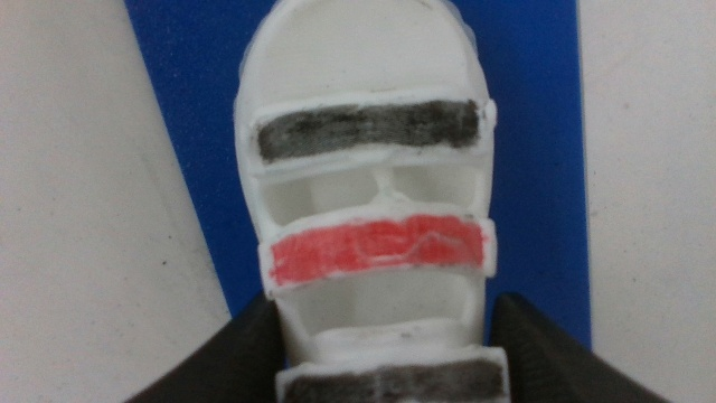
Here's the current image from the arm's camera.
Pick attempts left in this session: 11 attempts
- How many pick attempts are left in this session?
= There are 11 attempts left.
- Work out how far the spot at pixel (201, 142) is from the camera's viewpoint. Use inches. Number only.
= 5.3
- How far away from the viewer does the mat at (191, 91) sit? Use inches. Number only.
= 5.2
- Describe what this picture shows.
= A white sandal-like object with black and red straps lies over a flat blue sheet on a pale speckled surface, with dark, blurry gripper tips on either side near the bottom.
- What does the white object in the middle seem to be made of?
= It seems to be made of molded plastic or something similar.
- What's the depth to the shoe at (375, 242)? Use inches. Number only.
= 3.5
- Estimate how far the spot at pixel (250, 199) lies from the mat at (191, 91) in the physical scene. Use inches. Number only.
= 1.6
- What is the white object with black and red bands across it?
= It looks like a small model of a strappy sandal.
